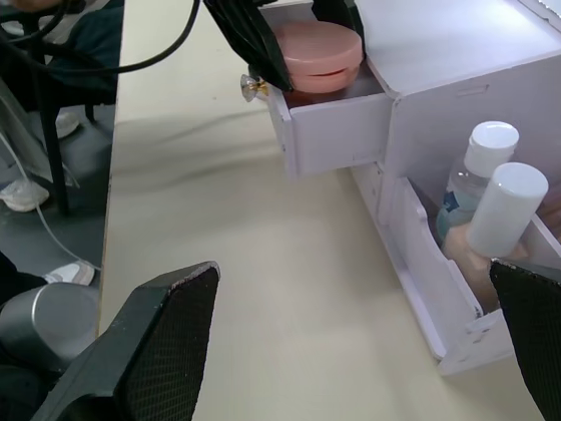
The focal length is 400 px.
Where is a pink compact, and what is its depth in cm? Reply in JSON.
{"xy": [321, 50], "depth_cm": 22.4}
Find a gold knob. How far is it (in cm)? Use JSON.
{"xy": [251, 87], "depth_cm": 27.3}
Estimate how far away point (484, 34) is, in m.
0.252
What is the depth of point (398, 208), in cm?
26.8
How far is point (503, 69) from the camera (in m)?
0.218
